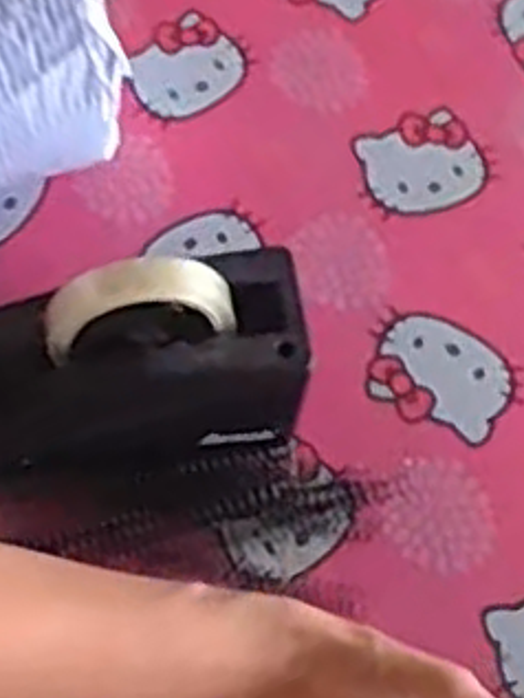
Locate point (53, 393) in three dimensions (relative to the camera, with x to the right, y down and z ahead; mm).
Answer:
(-107, 22, 629)

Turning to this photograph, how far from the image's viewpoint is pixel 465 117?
867 mm

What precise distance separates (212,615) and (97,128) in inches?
14.60

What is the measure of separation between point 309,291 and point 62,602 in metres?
0.359

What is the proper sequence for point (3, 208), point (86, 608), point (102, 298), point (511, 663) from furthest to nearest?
point (3, 208), point (511, 663), point (102, 298), point (86, 608)

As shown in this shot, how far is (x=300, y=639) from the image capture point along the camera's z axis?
47.3 centimetres

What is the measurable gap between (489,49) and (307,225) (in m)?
0.207

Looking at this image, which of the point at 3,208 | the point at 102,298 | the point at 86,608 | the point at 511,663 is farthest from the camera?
the point at 3,208

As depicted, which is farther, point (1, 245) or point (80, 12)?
point (1, 245)

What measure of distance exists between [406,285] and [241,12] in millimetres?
248

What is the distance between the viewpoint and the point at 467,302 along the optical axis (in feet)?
2.578

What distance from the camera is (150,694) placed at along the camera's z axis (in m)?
0.461

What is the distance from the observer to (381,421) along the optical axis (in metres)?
0.734

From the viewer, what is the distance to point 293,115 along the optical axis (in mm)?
855

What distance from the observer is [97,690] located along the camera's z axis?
45.3 cm

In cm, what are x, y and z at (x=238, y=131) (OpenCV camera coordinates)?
(-1.7, -14.2, 84.5)

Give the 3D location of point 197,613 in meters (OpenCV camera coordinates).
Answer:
(-0.024, 0.100, 0.459)

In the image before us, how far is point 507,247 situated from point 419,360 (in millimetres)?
107

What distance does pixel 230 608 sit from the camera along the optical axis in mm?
467

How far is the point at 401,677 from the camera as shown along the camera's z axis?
0.466 m

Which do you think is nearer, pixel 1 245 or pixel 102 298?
pixel 102 298

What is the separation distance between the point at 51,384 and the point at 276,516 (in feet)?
0.489
